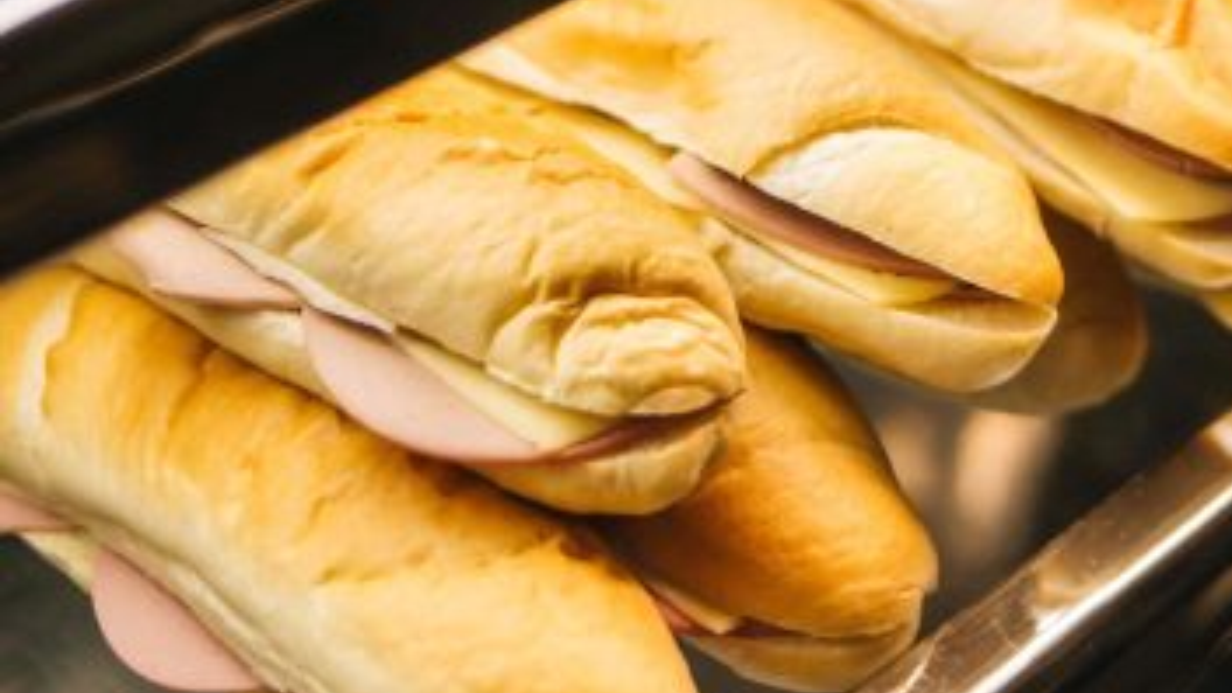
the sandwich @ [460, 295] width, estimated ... 81 millimetres.
